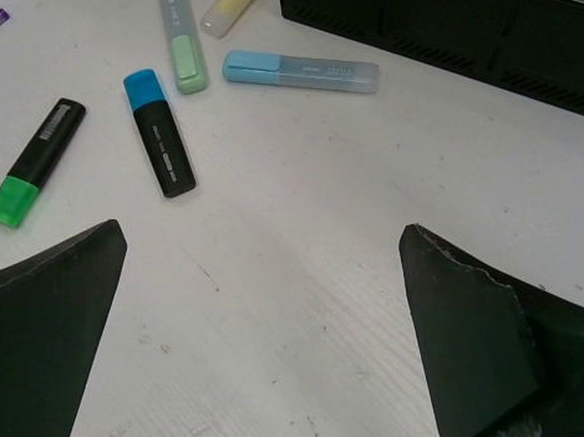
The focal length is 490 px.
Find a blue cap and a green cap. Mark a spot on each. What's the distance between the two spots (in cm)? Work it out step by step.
Blue cap: pixel (145, 89), depth ≈ 36.7 cm
Green cap: pixel (11, 202), depth ≈ 34.1 cm
Gap in the image plane ≈ 12.1 cm
Depth gap = 36.7 − 34.1 = 2.6 cm
Distance = √(gap in the image plane² + depth gap²) = √(12.1² + 2.6²) = 12.4 cm
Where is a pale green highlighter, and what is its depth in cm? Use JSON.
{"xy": [182, 51], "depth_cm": 37.8}
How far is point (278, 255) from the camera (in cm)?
32.1
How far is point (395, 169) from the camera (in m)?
0.34
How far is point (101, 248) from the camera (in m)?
0.13
